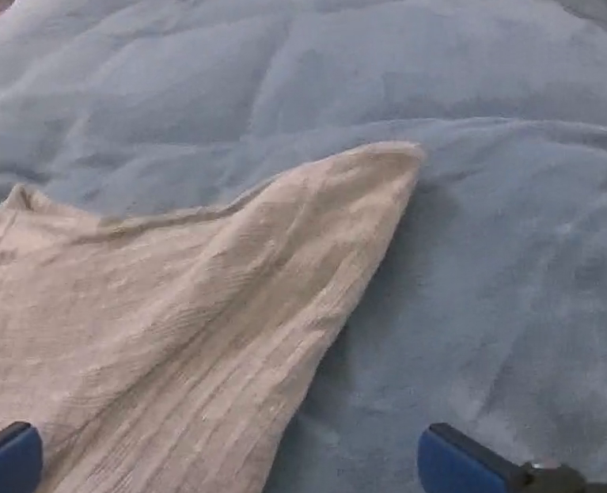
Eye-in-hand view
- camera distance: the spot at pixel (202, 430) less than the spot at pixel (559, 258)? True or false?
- true
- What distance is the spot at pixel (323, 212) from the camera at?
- about 27.2 centimetres
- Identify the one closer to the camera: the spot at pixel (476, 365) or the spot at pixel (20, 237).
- the spot at pixel (476, 365)
